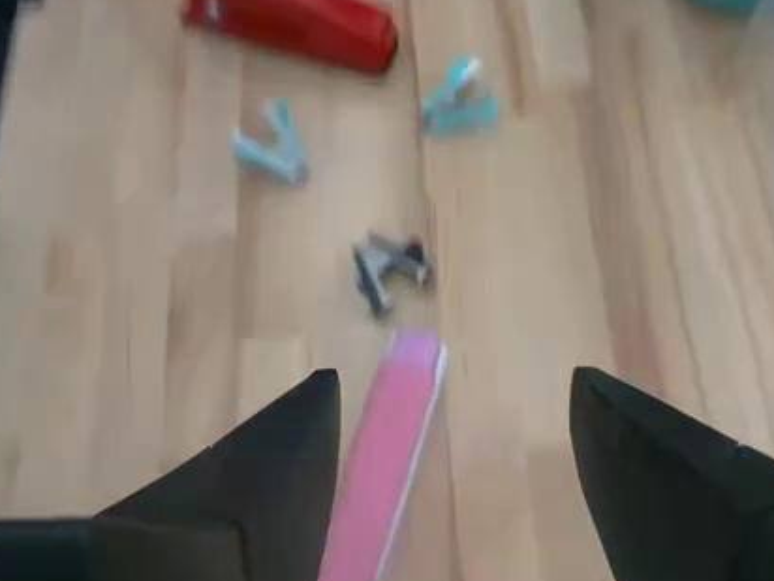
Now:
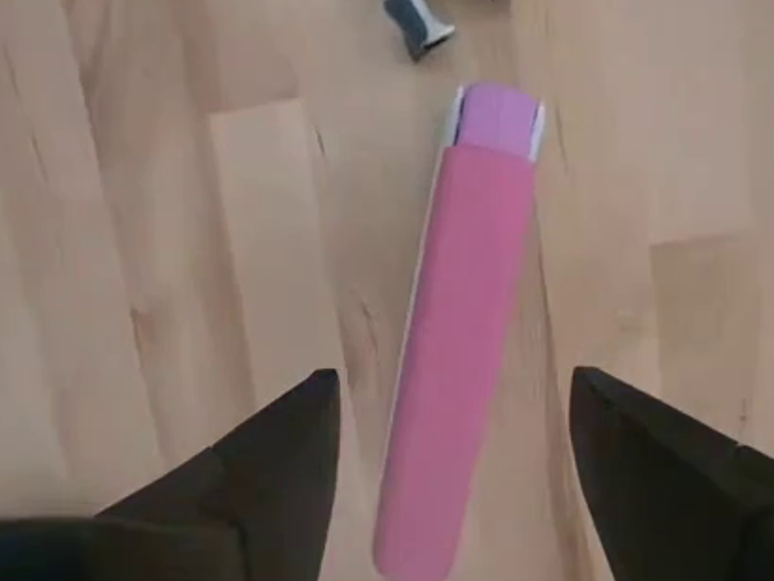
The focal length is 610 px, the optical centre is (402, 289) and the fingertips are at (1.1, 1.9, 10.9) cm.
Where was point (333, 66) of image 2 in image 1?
[324, 318]
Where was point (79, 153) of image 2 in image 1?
[154, 354]
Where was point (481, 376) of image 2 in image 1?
[386, 512]
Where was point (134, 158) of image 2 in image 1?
[188, 360]
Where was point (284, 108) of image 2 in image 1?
[291, 340]
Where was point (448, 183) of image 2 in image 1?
[380, 380]
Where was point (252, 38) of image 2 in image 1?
[278, 297]
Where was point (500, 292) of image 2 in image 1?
[405, 454]
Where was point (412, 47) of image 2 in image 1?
[375, 313]
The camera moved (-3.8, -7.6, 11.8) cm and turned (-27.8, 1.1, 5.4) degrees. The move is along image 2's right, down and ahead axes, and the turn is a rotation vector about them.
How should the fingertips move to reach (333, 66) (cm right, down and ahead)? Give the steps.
In image 1: (324, 318)
Lens distortion: small
Corrected for the turn = (324, 318) rotated by (27.8, -1.1, -5.4) degrees = (292, 13)
Parallax in y = 13 - 66 = -53 px
Pixels from centre = 13 - 289 = -276 px
Depth = (focal length * move down - pixels from centre * move ahead) / parallax = (610 * (-7.6) - (-276) * 11.8) / (-53) = (-4636 - (-3256.8)) / (-53) = -1379.2 / (-53) = 26.0 cm
Right of the camera = (x - centre x) * depth / focal length = (333 - 402) * 26.0 / 610 = -2.9 cm
Down from the camera = (y - centre y) * depth / focal length = (66 - 289) * 26.0 / 610 = -9.5 cm
From the fingertips = (right, down, depth) - fingertips = (-2.9, -9.5, 26.0) - (1.1, 1.9, 10.9) = (-4.0, -11.4, 15.1) cm
If I closed now, would that point be between the fingertips? no
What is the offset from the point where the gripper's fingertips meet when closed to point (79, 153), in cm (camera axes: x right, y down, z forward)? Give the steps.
In image 1: (154, 354)
Lens distortion: small
Corrected for the turn = (154, 354) rotated by (27.8, -1.1, -5.4) degrees = (118, 72)
Parallax in y = 72 - 153 = -81 px
Pixels from centre = 72 - 289 = -217 px
Depth = (focal length * move down - pixels from centre * move ahead) / parallax = (610 * (-7.6) - (-217) * 11.8) / (-81) = (-4636 - (-2560.6)) / (-81) = -2075.4 / (-81) = 25.6 cm
Right of the camera = (x - centre x) * depth / focal length = (79 - 402) * 25.6 / 610 = -13.6 cm
Down from the camera = (y - centre y) * depth / focal length = (153 - 289) * 25.6 / 610 = -5.7 cm
From the fingertips = (right, down, depth) - fingertips = (-13.6, -5.7, 25.6) - (1.1, 1.9, 10.9) = (-14.7, -7.6, 14.7) cm
If I closed now, would that point be between the fingertips? no
